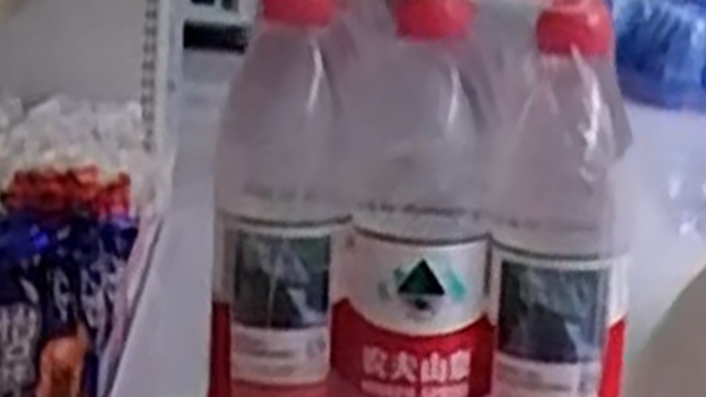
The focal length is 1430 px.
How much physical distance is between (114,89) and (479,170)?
1209 millimetres

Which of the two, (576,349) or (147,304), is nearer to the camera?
(576,349)

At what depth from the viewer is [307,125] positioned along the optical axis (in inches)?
24.48

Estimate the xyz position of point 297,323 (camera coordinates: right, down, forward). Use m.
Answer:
(-0.023, 0.053, 0.604)

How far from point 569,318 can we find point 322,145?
13.0 centimetres

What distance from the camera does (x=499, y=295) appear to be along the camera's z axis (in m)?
0.609

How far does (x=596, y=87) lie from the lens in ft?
1.931

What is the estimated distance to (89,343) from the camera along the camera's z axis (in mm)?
1360

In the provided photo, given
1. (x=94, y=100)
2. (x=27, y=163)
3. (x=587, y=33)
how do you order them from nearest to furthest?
(x=587, y=33)
(x=27, y=163)
(x=94, y=100)

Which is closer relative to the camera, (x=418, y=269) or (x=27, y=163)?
(x=418, y=269)

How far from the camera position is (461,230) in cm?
62.2

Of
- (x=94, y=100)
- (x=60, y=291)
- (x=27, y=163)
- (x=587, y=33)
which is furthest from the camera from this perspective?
(x=94, y=100)

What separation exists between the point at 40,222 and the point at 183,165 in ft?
2.385

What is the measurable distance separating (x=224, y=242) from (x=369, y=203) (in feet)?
0.205

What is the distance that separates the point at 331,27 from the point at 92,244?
0.808 metres

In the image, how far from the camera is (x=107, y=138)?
1.757 metres

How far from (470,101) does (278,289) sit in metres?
0.112

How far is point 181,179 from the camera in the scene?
6.666 ft

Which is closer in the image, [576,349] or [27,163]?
[576,349]

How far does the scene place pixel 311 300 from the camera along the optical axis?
1.971 feet

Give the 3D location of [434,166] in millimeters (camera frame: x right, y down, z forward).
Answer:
(34, -13, 603)

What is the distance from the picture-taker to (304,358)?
613 millimetres

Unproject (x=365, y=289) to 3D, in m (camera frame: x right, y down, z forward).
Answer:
(0.005, 0.038, 0.601)
